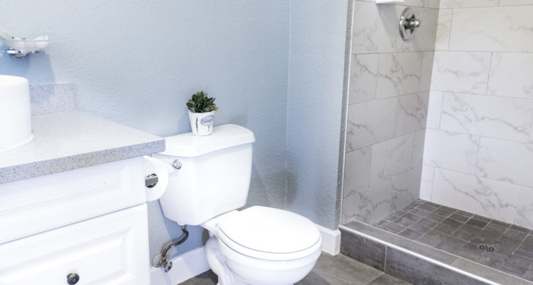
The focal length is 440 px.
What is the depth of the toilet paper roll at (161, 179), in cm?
132.4
